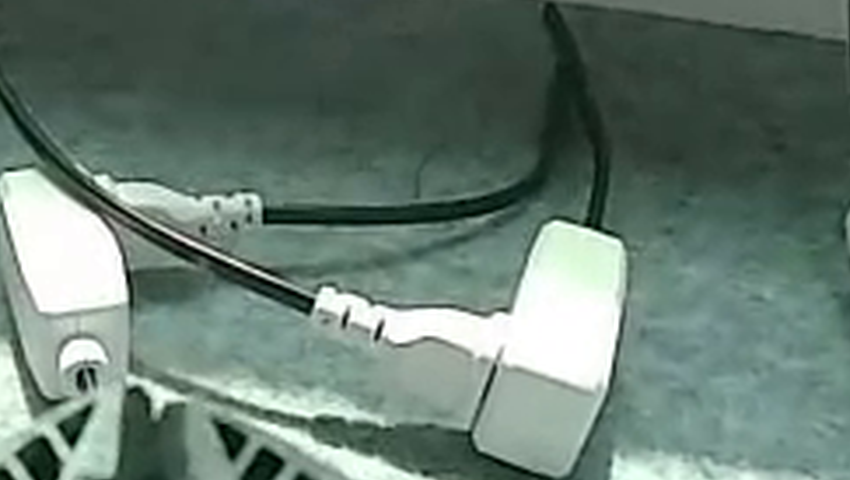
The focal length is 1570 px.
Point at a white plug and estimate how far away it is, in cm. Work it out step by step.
Location: (57, 247)
Opposite edges: (7, 292), (123, 269)
Size in pixels = sqrt((123 - 7)^2 + (292 - 269)^2) = 118 px
Real size ≈ 2.4 cm
Depth = focal length * real size / size in pixels = 1570 * 2.4 / 118 = 31.9 cm
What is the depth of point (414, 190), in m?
0.374
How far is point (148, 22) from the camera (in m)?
0.431
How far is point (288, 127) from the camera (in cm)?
39.3
